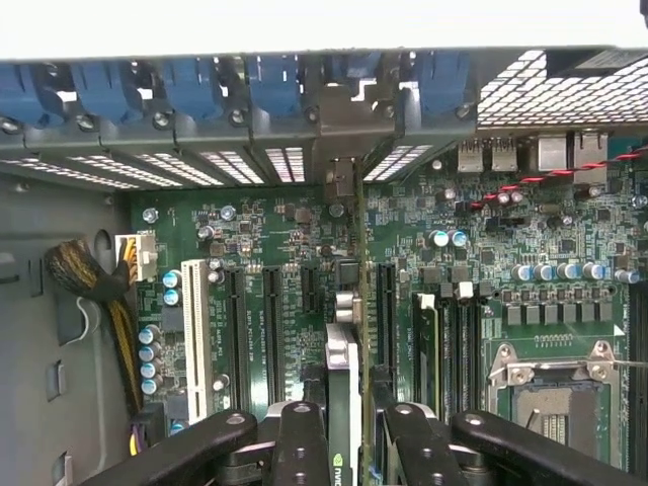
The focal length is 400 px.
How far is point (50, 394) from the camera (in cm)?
15.6
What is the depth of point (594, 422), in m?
0.226
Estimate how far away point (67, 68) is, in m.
0.100
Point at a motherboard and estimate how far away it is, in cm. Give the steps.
Position in the image: (496, 298)
Edge pixels: (157, 278), (628, 315)
Apparent size = sqrt((628 - 157)^2 + (315 - 278)^2) = 472 px
True size ≈ 26.6 cm
Depth = focal length * true size / apparent size = 400 * 26.6 / 472 = 22.5 cm
